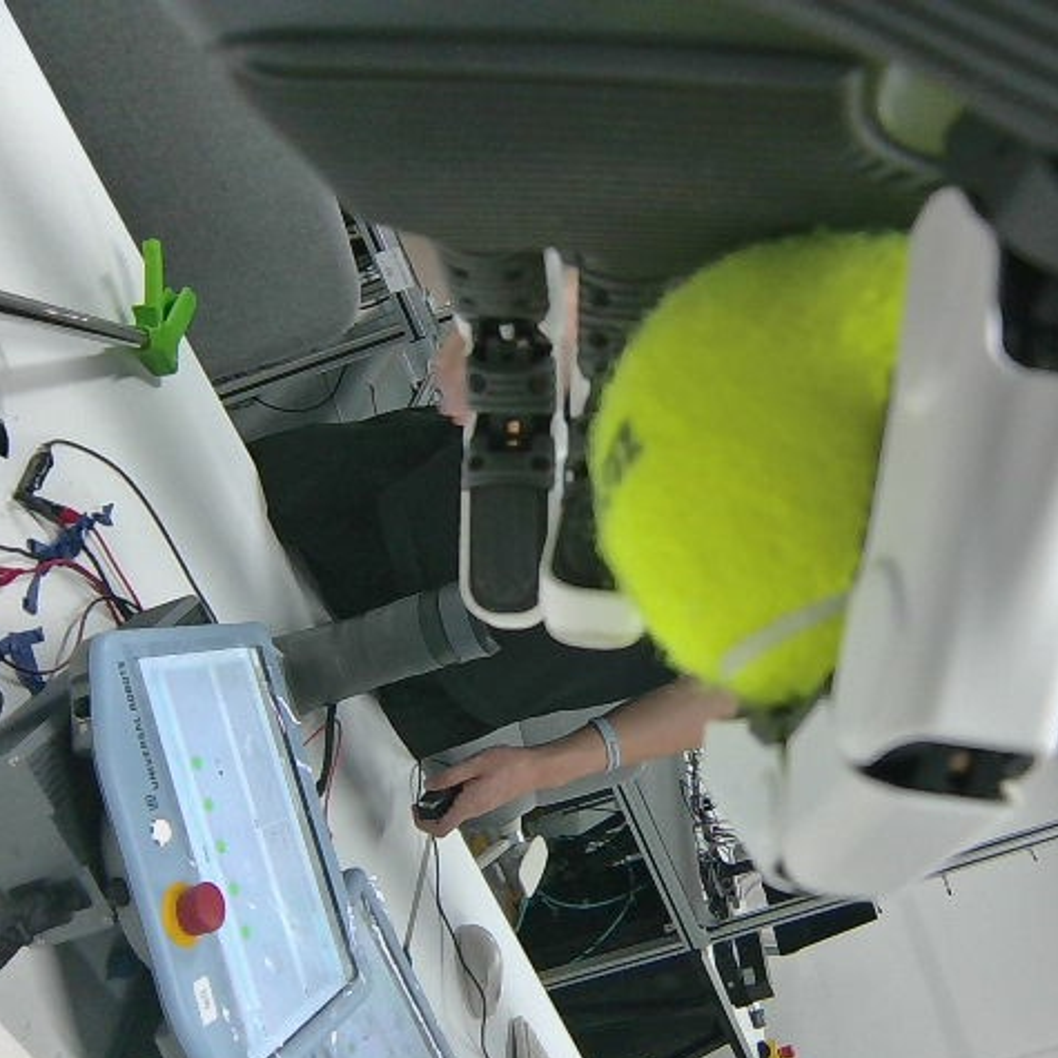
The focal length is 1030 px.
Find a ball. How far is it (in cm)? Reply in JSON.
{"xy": [736, 435], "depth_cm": 10.6}
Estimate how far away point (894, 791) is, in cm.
10.0
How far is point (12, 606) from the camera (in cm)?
67.9
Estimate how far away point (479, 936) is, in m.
1.25
